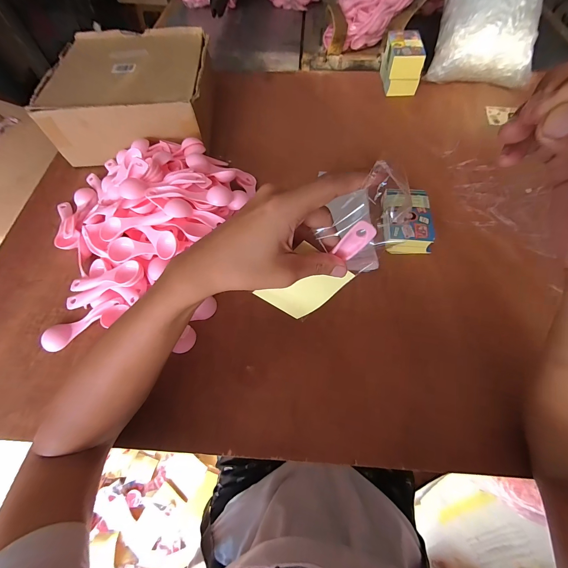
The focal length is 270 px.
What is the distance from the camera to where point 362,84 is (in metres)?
0.635

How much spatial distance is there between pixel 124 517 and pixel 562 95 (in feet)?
3.323

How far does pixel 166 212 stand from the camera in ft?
1.173

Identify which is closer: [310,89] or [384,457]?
[384,457]

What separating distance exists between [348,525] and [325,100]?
0.795 meters

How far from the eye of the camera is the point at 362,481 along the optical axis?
0.450 m

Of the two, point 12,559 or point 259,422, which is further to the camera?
point 259,422

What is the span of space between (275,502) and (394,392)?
0.254 metres

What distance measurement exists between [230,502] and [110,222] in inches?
18.60

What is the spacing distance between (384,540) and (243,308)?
37.0 cm

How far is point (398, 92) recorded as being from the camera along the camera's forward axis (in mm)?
593

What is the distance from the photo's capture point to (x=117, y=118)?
1.453ft

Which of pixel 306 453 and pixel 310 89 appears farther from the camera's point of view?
pixel 310 89

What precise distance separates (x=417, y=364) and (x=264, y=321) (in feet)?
0.659

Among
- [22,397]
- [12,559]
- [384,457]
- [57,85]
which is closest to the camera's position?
[12,559]

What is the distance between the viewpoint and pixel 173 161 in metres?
0.425

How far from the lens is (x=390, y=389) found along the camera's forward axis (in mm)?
332

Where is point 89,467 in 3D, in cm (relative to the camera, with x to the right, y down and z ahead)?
(-17.4, 16.4, 24.4)

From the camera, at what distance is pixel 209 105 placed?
0.571m

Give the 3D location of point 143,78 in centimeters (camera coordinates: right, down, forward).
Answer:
(-25.7, -37.5, 49.6)

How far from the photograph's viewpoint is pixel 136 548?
66.5 centimetres

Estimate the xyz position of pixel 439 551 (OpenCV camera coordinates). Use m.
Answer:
(0.513, 0.883, 0.899)

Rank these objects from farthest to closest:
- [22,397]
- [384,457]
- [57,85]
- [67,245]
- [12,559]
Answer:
[57,85] > [67,245] > [22,397] > [384,457] > [12,559]
